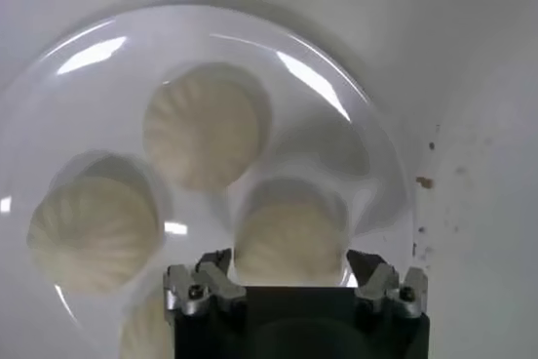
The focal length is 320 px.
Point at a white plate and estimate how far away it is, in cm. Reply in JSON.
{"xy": [64, 119], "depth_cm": 22.4}
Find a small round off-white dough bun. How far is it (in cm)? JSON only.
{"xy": [93, 236], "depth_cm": 20.2}
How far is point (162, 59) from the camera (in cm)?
22.2
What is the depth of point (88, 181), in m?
0.22
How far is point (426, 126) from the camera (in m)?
0.26
